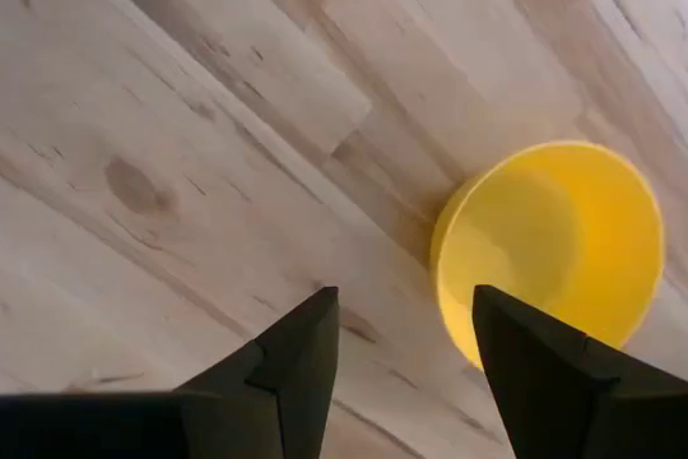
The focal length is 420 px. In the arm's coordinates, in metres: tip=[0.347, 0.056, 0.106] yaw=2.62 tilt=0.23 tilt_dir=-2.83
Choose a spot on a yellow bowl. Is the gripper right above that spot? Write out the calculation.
Yellow bowl: at (548, 233)
Going straight down, the gripper lands at: (357, 225)
Error right in the picture ≈ 0.113 m
Error up in the picture ≈ -0.008 m
Picture right, in the arm's axes = (cos(yaw), sin(yaw)) = (cos(2.62), sin(2.62)) = (-0.867, 0.498)
Picture up, in the arm's axes = (-sin(yaw), cos(yaw)) = (-0.498, -0.867)
Move = error right × picture right + error up × picture up = 0.113 × (-0.867, 0.498) + (-0.008) × (-0.498, -0.867) = (-0.094, 0.063) m
Target = tip + move = (0.347, 0.056) + (-0.094, 0.063) = (0.253, 0.119) m
Length of the move = √((-0.094)² + 0.063²) = 0.113 m
Lined up (within 0.02 m)? 0.113 ≥ 0.02, so no
